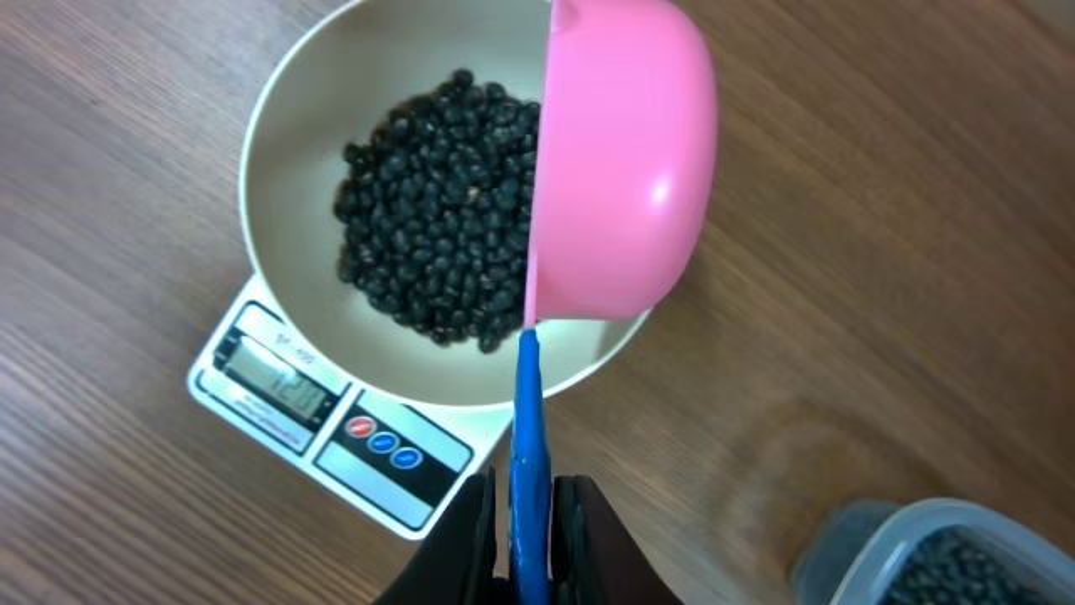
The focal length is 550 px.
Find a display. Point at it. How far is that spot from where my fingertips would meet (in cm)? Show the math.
Where the fingertips would meet: at (530, 501), depth ≈ 9.5 cm
Display: at (259, 368), depth ≈ 28.2 cm
Ahead = object depth − fingertip depth = 28.2 − 9.5 = 18.7 cm
Right of the fingertips ≈ -14.1 cm
Down from the fingertips ≈ 0.0 cm
Distance = √(ahead² + right² + down²) = √(18.7² + (-14.1)² + 0.0²) = 23.4 cm
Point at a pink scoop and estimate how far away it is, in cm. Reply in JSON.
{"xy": [629, 108], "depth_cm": 10.2}
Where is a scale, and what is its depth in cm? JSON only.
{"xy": [393, 454], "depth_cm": 28.4}
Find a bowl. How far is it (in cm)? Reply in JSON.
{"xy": [387, 47], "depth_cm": 23.1}
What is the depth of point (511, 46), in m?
0.24
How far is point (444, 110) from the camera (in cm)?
25.5
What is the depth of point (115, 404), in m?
0.29
